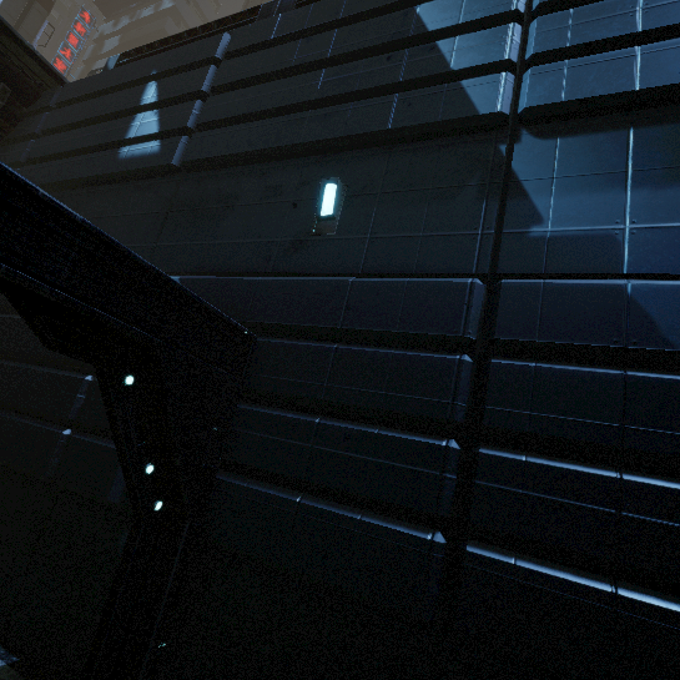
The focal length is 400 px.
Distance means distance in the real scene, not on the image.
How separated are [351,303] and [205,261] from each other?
310 centimetres

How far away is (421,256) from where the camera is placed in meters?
5.28

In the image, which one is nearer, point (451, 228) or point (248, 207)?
point (451, 228)

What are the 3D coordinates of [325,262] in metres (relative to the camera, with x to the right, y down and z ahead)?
(-0.22, -1.10, 5.85)

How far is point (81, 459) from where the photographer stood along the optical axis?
19.5ft

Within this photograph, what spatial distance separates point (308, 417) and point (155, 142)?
7.09 meters

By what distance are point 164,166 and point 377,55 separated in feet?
14.6

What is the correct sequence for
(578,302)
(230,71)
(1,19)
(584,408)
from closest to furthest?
(584,408) < (578,302) < (230,71) < (1,19)

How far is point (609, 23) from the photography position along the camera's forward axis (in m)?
5.27

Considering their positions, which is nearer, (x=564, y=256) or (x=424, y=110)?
(x=564, y=256)

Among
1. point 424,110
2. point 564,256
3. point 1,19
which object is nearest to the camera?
point 564,256

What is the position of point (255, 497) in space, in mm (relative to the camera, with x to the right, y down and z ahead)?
(-1007, 1881, 4644)

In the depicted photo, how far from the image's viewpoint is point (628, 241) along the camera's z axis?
437 centimetres

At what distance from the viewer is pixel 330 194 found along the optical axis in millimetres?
6128

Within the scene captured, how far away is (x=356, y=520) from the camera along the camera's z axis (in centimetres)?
411

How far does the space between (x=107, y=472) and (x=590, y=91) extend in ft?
26.5

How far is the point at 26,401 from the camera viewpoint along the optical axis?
6.98 m

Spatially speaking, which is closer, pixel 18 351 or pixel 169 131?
pixel 18 351

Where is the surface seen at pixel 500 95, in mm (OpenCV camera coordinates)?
(2141, -3228, 5497)

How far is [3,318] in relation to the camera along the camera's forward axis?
828cm

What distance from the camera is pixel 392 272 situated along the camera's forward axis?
5354 millimetres

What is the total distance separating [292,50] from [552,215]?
5.98 m

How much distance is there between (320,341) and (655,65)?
16.7 ft
